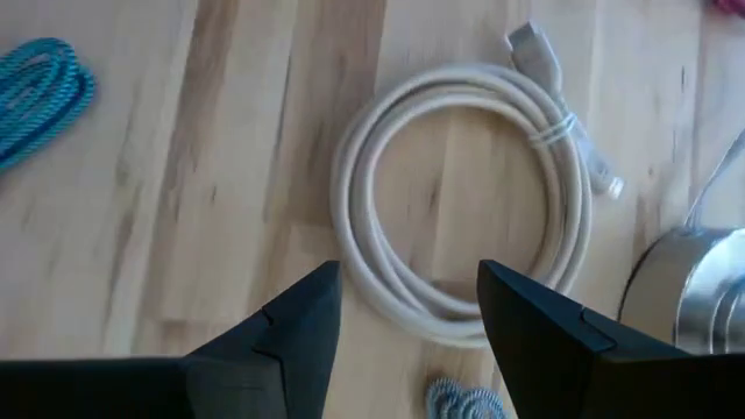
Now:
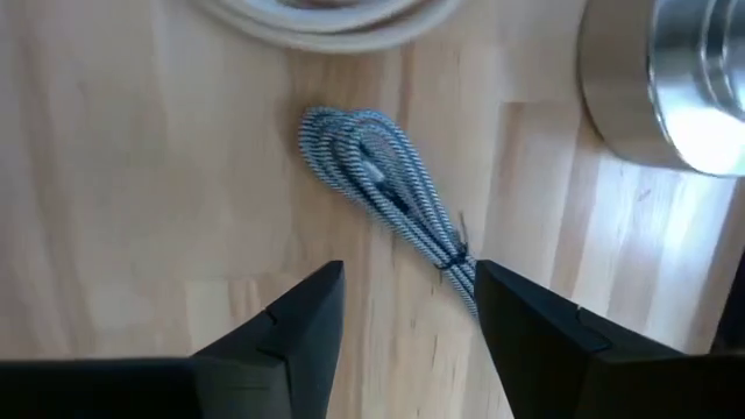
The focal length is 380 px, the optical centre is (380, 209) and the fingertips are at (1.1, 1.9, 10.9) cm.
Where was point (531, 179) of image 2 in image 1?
out of view
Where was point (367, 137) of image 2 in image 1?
[475, 409]
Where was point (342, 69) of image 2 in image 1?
[456, 353]
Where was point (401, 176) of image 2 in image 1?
out of view
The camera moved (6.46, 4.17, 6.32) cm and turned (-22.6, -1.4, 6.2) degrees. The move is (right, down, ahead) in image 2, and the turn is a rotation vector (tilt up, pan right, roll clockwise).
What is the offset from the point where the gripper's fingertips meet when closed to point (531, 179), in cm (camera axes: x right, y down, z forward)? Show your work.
Same point in image 1: out of view, so can't triangulate
Estimated depth ≈ 18.0 cm
Right of the camera = (x - centre x) * depth / focal length = (531 - 380) * 18.0 / 380 = 7.2 cm
Down from the camera = (y - centre y) * depth / focal length = (179 - 209) * 18.0 / 380 = -1.4 cm
Offset = (right, down, depth) - fingertips = (7.2, -1.4, 18.0) - (1.1, 1.9, 10.9) = (6.1, -3.3, 7.1) cm
If I closed now, would that point be between the fingertips? no
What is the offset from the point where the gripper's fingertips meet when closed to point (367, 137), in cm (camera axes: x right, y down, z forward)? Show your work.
Same point in image 1: (475, 409)
Lens distortion: small
Corrected for the turn = (475, 409) rotated by (22.6, 1.4, -6.2) degrees = (486, 234)
Shift in x = 486 - 367 = 119 px
Pixels from centre = 486 - 380 = 106 px
Depth = (focal length * move right - pixels from centre * move ahead) / shift = (380 * 6.46 - 106 * 6.32) / 119 = (2454.8 - 669.92) / 119 = 1784.88 / 119 = 15.0 cm
Right of the camera = (x - centre x) * depth / focal length = (367 - 380) * 15.0 / 380 = -0.5 cm
Down from the camera = (y - centre y) * depth / focal length = (137 - 209) * 15.0 / 380 = -2.8 cm
Offset = (right, down, depth) - fingertips = (-0.5, -2.8, 15.0) - (1.1, 1.9, 10.9) = (-1.6, -4.7, 4.1) cm
If I closed now, would that point be between the fingertips? no
